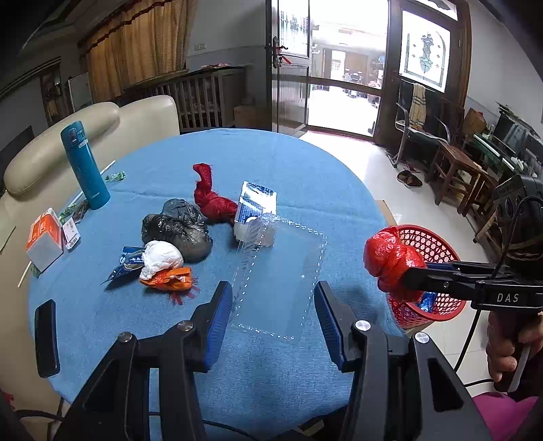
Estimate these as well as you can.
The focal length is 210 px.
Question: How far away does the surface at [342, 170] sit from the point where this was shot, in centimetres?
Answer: approximately 47.3 cm

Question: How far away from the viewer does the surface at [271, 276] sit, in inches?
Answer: approximately 4.5 in

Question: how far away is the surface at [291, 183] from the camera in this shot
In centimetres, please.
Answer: approximately 42.5 cm

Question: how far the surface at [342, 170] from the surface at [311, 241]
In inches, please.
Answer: approximately 16.2 in

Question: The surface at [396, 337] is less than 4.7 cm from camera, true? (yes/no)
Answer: no

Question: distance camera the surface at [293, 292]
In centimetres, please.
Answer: approximately 11.5 cm

